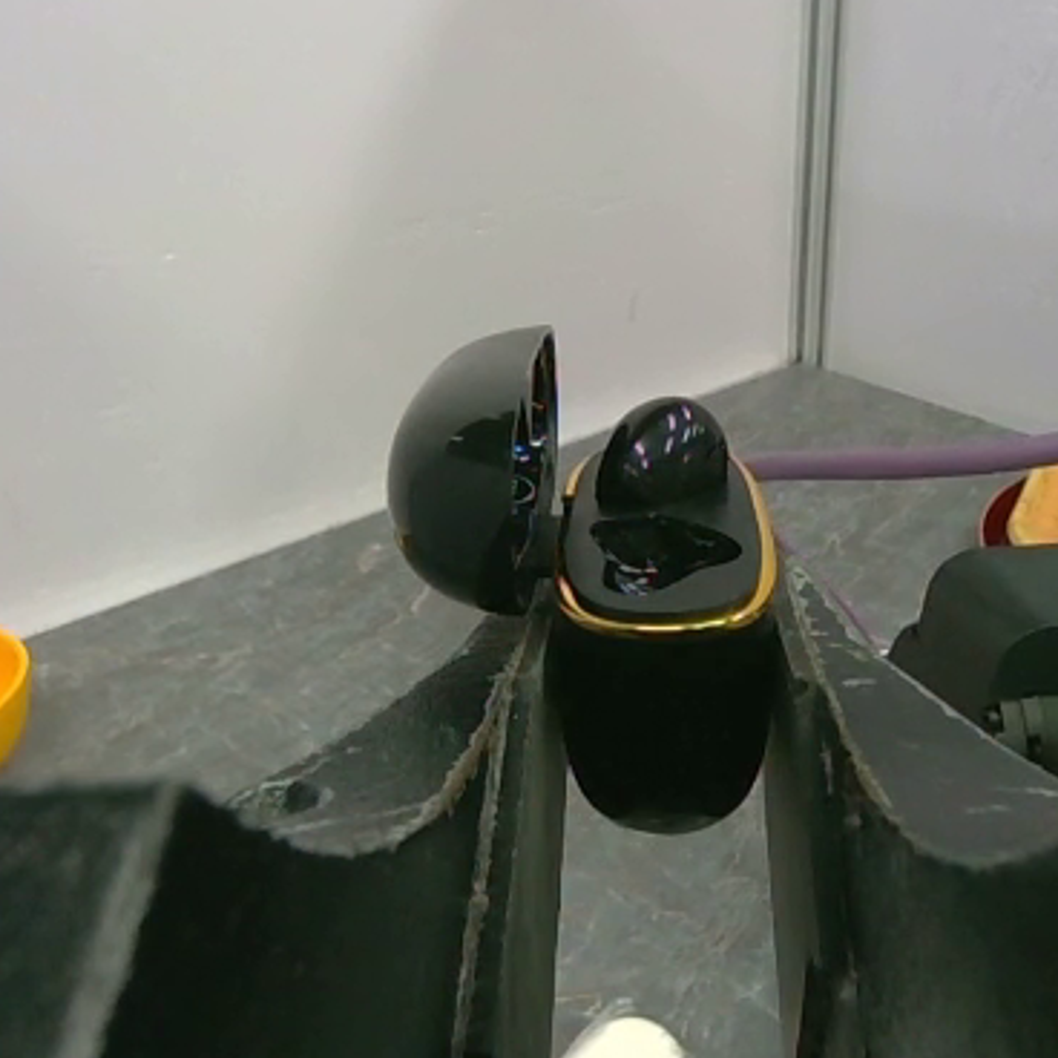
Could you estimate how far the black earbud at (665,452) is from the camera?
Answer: 0.129 m.
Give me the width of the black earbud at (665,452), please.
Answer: 0.015 m.
